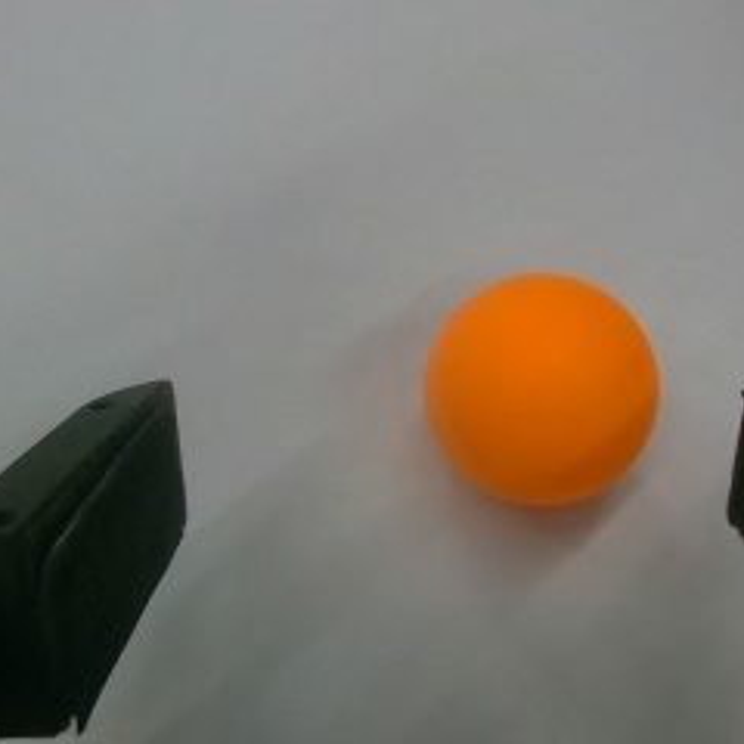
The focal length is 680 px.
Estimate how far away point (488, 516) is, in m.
0.127
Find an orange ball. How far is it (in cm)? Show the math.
Pixel: (544, 379)
Edges: (461, 307), (623, 469)
Size in pixels = √((623 − 461)² + (469 − 307)²) = 229 px
Real size ≈ 3.7 cm
Depth = focal length × real size ÷ size in pixels = 680 × 3.7 ÷ 229 = 11.0 cm
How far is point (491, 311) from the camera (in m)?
0.108
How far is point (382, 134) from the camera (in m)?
0.175
